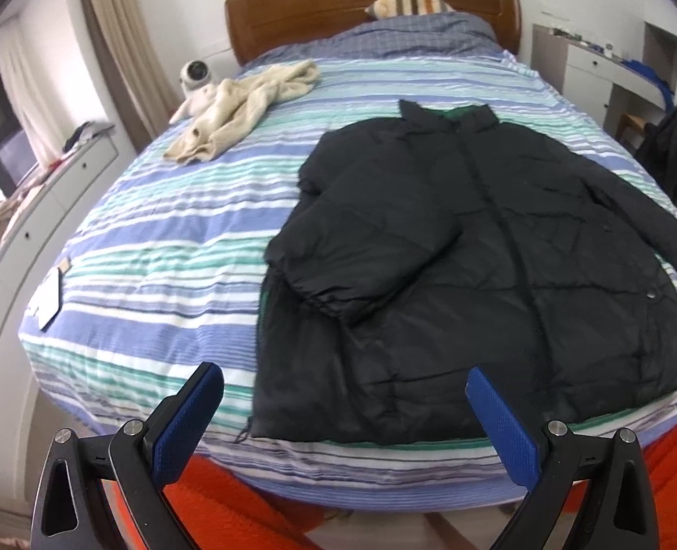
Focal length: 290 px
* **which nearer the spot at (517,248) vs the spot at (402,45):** spot at (517,248)
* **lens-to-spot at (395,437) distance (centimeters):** 18
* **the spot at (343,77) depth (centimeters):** 91
